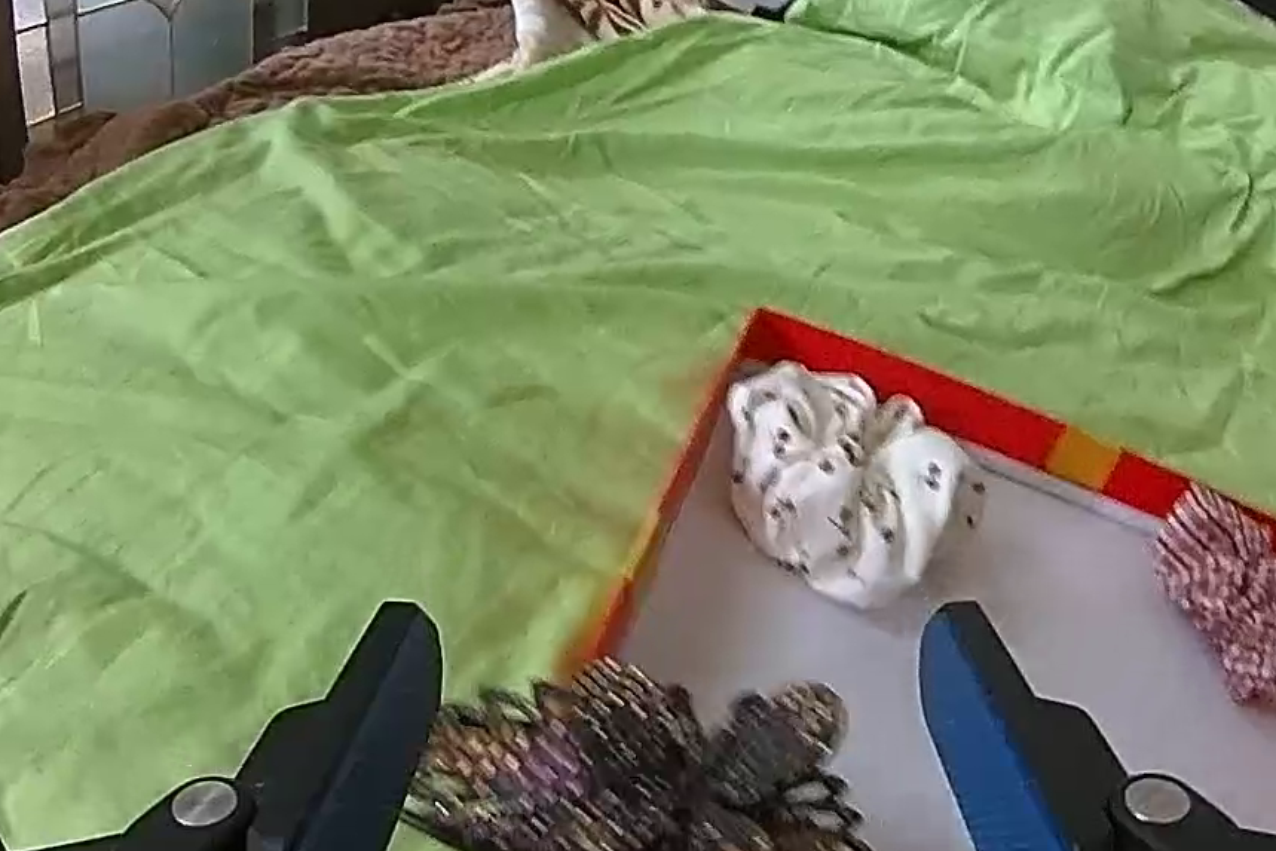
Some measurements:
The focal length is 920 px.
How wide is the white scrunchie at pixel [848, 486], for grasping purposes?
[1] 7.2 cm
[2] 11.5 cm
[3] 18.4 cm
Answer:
[1]
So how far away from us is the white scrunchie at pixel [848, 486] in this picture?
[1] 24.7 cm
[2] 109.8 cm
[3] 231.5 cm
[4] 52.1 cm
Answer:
[1]
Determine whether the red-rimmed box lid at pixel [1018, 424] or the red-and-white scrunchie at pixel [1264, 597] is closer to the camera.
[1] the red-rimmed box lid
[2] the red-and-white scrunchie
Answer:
[2]
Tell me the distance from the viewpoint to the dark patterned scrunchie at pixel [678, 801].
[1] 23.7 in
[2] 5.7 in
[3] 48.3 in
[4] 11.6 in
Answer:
[2]
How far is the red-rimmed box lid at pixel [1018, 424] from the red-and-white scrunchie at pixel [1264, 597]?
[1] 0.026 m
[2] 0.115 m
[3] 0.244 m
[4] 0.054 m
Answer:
[2]
